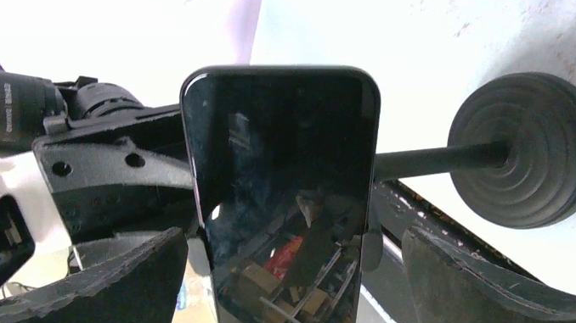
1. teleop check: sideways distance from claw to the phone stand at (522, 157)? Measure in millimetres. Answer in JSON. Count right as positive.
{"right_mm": 159}
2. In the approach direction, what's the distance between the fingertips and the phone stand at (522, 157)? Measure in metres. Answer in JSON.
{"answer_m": 0.097}
